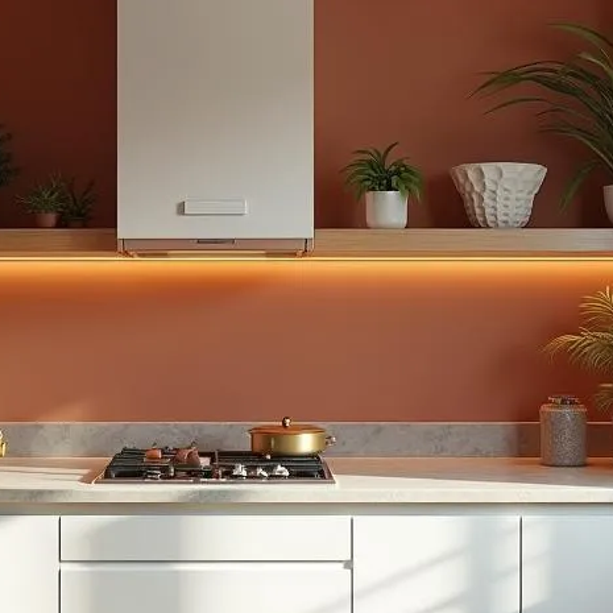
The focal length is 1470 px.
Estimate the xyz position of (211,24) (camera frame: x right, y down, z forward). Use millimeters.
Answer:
(-242, -715, 3756)

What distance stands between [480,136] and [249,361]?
908 millimetres

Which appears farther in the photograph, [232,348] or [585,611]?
[232,348]

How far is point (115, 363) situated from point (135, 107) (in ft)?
2.59

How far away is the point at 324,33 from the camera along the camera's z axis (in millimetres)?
4185

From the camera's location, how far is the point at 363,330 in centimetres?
418

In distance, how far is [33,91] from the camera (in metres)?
4.15

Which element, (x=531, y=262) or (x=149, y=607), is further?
(x=531, y=262)

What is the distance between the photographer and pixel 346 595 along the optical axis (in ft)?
11.3

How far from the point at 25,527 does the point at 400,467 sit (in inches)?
40.6

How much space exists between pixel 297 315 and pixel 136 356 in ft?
1.54

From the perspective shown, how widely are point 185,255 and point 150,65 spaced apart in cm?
51

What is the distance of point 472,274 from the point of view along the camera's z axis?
419cm

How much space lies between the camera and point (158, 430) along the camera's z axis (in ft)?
13.5

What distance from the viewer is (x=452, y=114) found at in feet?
13.7

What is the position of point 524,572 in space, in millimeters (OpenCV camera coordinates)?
(509, 624, 3461)

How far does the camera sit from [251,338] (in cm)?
416

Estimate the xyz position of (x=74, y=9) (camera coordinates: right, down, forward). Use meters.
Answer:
(-0.65, -0.84, 4.16)

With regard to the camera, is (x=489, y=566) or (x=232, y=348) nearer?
(x=489, y=566)

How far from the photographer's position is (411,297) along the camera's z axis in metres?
4.18

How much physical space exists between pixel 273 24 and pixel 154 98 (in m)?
0.35
